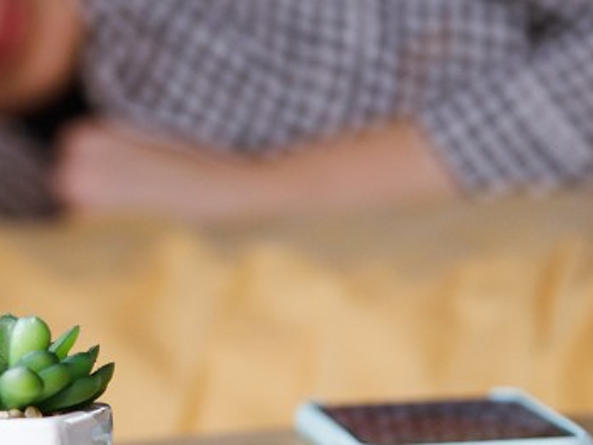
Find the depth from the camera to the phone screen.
I'd estimate 0.92 m.
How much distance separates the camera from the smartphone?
Roughly 0.89 m.
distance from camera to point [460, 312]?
Looks like 1.23 m.
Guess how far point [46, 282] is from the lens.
The depth is 1.28 m.
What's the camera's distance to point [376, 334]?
The camera is 1.22 m from point [376, 334].
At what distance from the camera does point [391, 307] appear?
About 1.23 m.
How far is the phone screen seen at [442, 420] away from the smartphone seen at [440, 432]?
The distance is about 0.03 m.
